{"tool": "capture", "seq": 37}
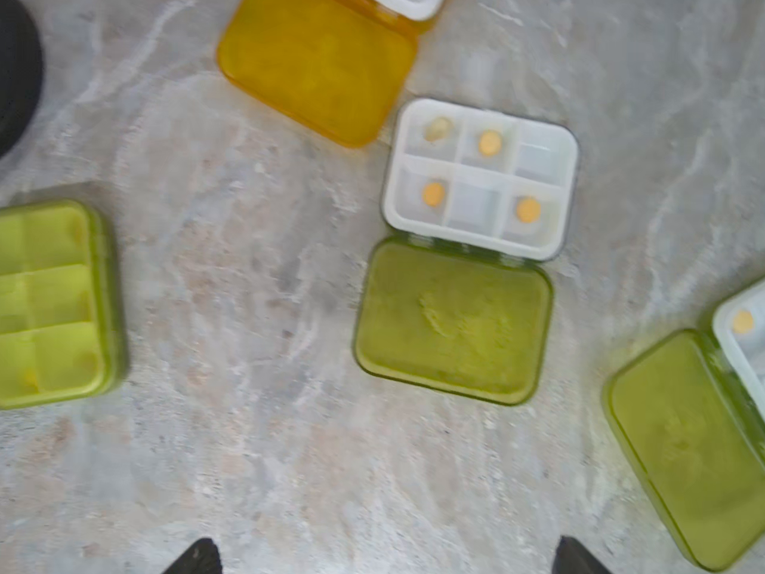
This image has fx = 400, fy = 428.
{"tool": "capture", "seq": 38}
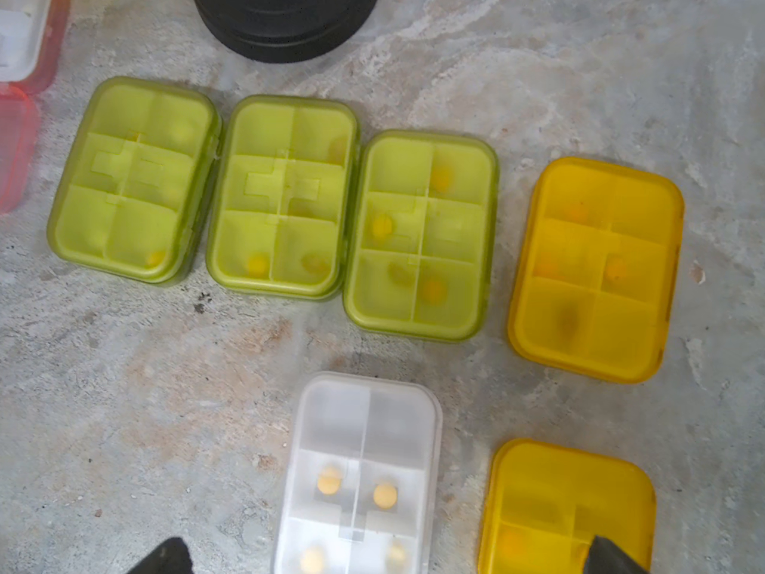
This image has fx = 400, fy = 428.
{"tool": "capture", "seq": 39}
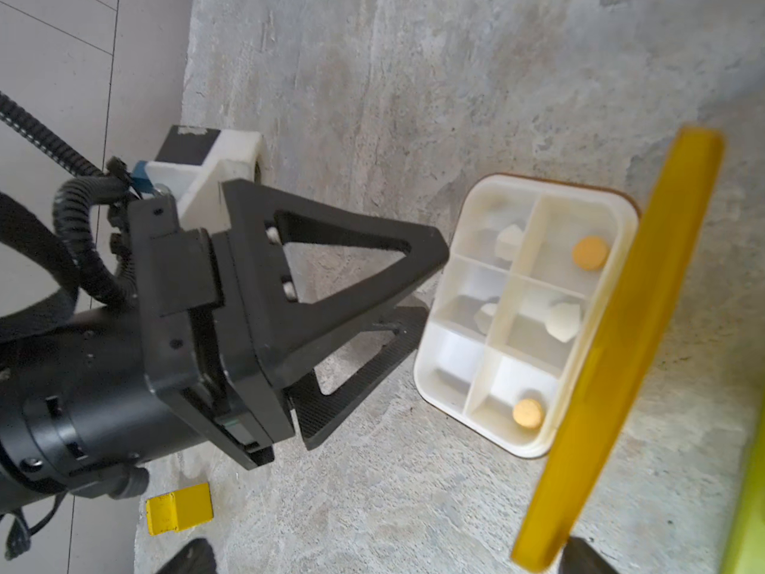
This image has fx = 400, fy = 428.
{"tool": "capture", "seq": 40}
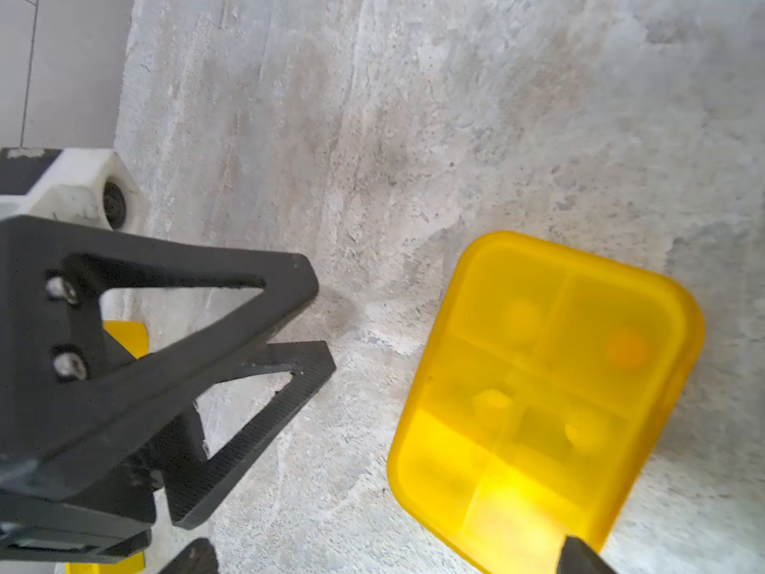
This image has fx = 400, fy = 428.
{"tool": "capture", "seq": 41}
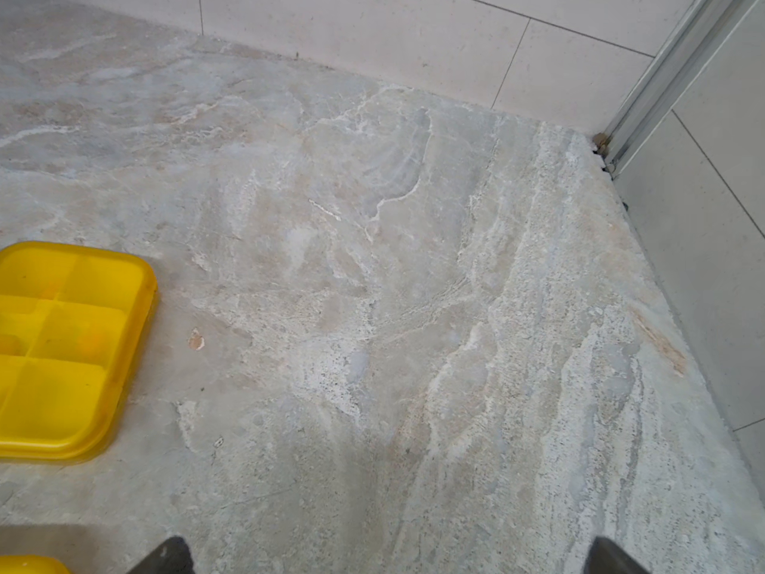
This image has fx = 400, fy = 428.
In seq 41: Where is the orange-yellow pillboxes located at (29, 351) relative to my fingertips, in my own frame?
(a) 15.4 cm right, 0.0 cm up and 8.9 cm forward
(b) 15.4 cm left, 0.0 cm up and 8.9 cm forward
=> (b)
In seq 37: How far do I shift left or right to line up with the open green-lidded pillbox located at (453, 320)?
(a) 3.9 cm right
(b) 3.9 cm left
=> (a)
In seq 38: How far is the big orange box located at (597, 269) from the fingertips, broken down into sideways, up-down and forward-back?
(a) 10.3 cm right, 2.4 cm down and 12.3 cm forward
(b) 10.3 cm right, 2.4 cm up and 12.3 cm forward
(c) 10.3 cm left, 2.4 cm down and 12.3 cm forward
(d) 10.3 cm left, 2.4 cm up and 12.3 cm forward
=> (b)
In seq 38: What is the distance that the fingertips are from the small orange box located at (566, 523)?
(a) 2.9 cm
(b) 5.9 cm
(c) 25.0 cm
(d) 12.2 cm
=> (d)
